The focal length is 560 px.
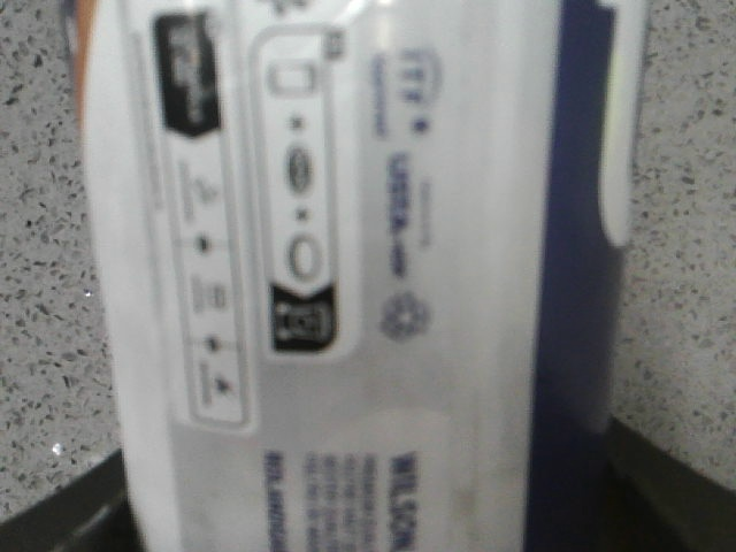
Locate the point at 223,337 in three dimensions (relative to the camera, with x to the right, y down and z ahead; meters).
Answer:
(-0.015, 0.008, 0.061)

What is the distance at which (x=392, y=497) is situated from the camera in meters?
0.060

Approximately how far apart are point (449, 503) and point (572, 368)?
2.1 cm

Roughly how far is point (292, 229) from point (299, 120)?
0.011 m

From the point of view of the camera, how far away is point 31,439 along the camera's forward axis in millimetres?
149

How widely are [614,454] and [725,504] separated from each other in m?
0.014

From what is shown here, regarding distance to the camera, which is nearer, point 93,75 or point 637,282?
point 93,75

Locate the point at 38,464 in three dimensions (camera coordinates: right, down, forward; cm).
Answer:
(-8.5, 5.3, 15.0)

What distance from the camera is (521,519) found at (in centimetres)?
6.7

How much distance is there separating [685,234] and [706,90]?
39 mm

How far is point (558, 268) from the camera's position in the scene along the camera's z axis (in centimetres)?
6.3

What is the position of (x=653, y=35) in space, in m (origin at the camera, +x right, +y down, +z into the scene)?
(0.078, -0.061, 0.154)

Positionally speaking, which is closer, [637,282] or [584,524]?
[584,524]

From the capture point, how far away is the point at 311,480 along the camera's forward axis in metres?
0.059

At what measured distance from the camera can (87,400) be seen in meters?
0.150

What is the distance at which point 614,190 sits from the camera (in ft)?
0.229

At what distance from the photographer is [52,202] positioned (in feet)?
0.477

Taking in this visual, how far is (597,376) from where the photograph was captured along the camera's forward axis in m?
0.076
